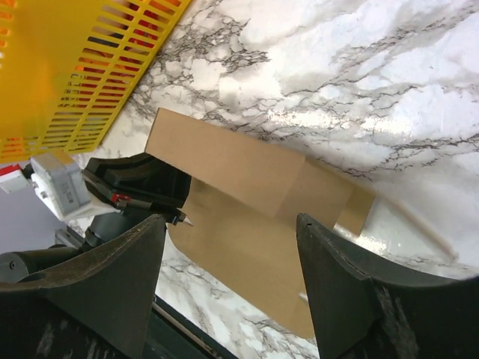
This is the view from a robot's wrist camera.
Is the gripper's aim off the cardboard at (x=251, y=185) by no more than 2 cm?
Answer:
nope
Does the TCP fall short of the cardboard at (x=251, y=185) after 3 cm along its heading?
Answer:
yep
